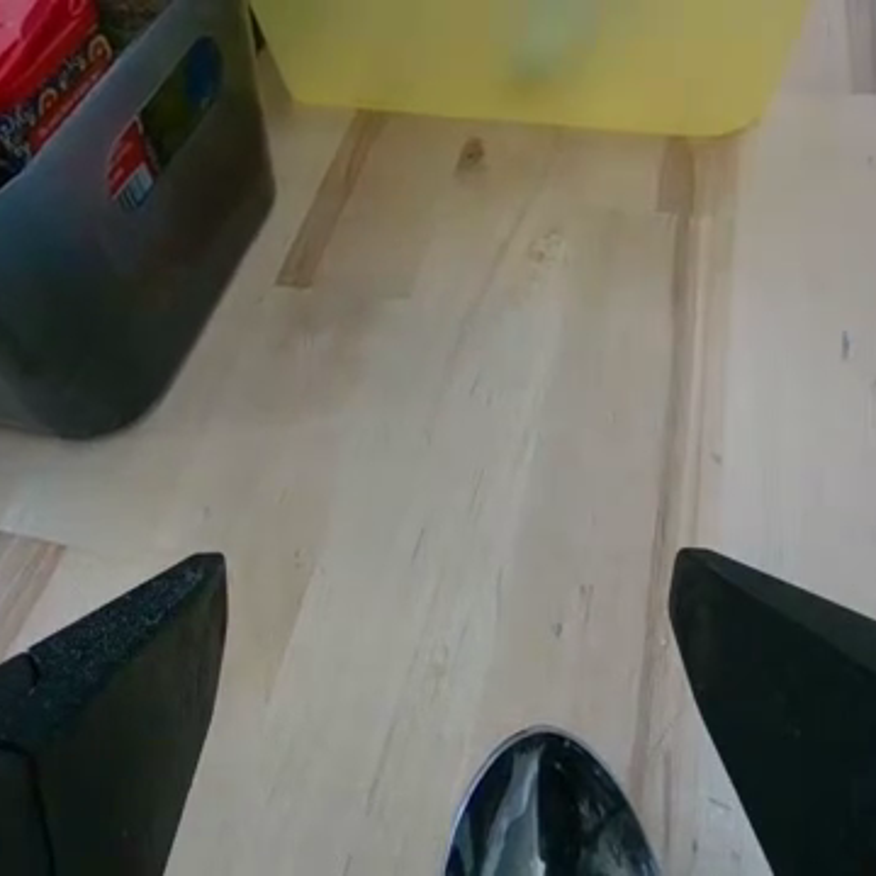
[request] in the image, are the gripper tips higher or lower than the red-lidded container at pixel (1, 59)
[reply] lower
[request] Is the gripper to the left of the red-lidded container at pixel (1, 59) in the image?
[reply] no
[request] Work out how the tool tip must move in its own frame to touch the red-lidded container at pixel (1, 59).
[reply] left: 93 millimeters, up: 77 millimeters and forward: 93 millimeters
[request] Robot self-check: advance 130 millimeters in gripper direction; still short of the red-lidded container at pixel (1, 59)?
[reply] no
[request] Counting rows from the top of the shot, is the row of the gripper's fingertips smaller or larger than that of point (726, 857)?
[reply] smaller
